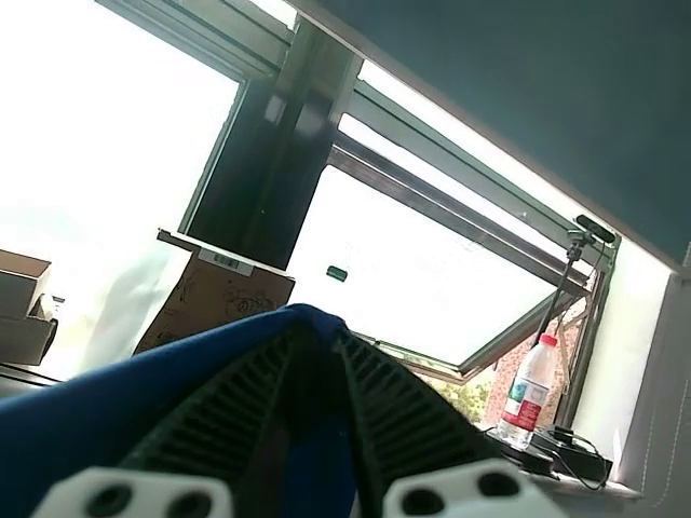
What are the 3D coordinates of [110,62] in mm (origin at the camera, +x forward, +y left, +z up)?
(686, 321, 266)

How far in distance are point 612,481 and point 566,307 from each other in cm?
40.9

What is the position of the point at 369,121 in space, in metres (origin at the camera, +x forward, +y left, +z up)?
(0.881, -0.052, 0.236)

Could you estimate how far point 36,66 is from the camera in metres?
0.652

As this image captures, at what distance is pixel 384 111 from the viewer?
2.930 ft

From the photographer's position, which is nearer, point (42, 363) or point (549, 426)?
point (42, 363)

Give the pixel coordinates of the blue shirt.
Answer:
(119, 414)

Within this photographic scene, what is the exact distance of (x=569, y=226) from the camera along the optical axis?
120.3cm

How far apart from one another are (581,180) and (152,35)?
72.1cm

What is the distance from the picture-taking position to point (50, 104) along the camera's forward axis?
670 millimetres

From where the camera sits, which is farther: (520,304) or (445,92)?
(520,304)

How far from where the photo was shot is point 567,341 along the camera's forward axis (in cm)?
125.8

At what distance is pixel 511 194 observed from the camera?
42.92 inches

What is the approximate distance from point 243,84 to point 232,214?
0.628 ft

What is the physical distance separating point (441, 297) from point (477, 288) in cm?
11.2

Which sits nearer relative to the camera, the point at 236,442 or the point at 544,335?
the point at 236,442

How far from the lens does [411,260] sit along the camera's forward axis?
1.119m

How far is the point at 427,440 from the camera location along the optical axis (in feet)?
0.291
